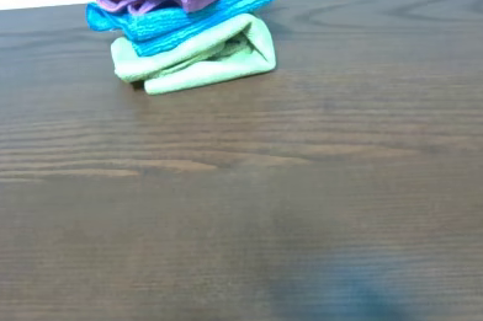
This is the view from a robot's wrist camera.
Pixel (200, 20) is 5.7 cm above the table.
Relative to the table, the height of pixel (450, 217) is 0.0 cm.
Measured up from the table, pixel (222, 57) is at 1.9 cm.
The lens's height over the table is 21.6 cm.
